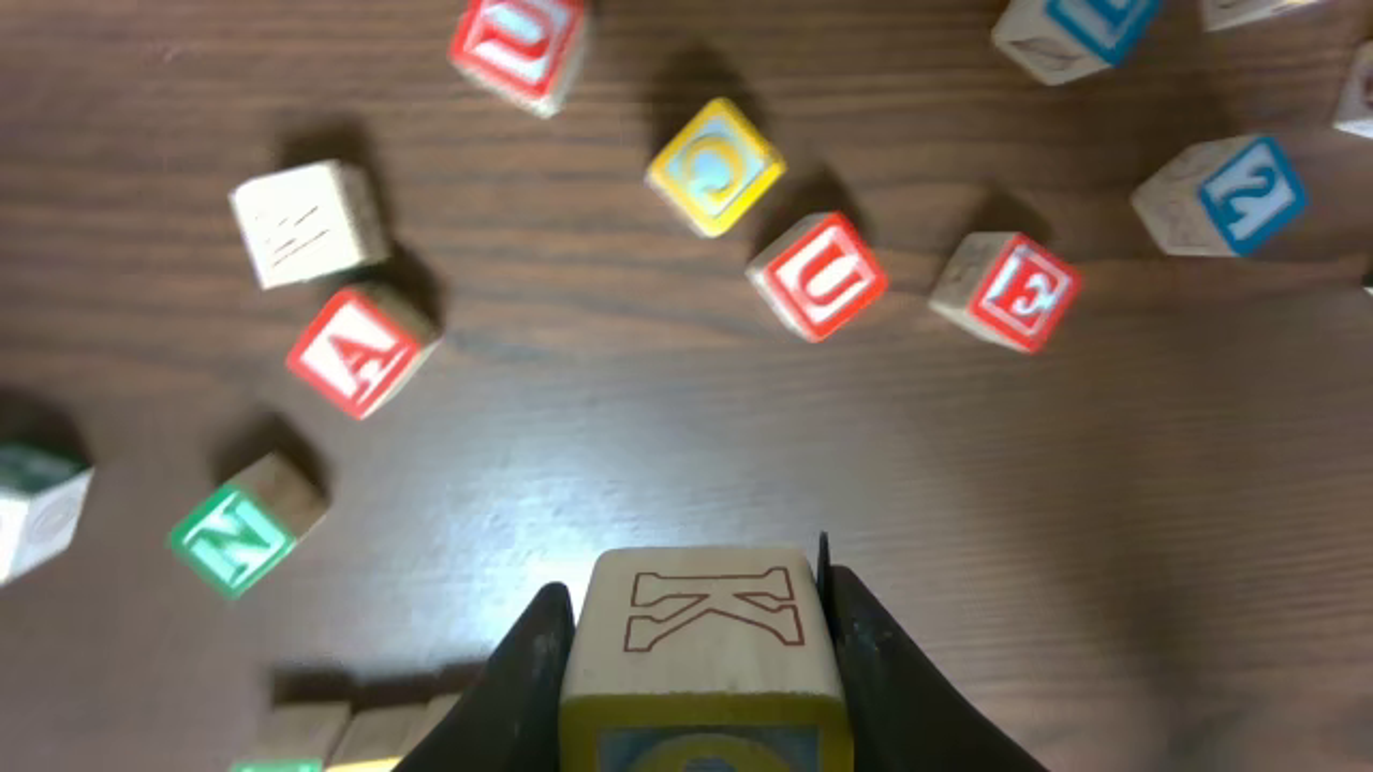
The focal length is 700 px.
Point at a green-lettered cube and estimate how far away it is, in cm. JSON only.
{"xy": [249, 524], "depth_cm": 21.9}
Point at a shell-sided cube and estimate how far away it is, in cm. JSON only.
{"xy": [702, 687], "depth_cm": 7.0}
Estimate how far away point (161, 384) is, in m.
0.237
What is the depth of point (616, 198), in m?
0.238
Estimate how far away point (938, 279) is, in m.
0.252
